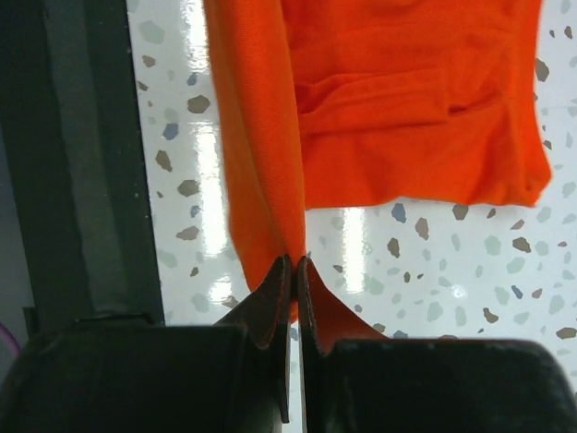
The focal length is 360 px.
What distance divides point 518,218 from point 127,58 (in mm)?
365

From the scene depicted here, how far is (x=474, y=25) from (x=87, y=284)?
0.395m

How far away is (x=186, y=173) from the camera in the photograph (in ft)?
1.035

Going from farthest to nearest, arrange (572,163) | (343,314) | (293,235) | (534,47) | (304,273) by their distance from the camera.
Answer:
1. (572,163)
2. (534,47)
3. (293,235)
4. (304,273)
5. (343,314)

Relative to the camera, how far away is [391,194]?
0.304 meters

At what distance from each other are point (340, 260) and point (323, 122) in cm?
12.3

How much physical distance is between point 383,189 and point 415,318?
13.1 centimetres

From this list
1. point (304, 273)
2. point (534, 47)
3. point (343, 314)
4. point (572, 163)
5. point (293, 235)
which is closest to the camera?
point (343, 314)

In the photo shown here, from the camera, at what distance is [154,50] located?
0.980 ft

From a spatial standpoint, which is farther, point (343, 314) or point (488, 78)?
point (488, 78)

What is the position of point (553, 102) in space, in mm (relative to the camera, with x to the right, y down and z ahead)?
(229, -98, 306)

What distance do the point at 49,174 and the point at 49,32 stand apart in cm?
11.2

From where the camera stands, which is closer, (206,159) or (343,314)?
(343,314)

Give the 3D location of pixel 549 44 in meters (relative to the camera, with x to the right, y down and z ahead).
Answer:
(0.219, -0.144, 0.298)

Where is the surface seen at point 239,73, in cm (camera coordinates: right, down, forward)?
(-1.9, -5.6, 14.3)

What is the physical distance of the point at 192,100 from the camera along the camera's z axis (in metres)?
0.306

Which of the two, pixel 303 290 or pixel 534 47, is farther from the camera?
pixel 534 47

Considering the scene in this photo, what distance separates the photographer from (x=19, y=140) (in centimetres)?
30.6

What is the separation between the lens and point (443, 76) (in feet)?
0.944

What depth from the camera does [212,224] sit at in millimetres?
323

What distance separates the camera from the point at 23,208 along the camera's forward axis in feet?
1.032

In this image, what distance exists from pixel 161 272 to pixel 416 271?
234 millimetres

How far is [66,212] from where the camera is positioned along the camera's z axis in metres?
0.316
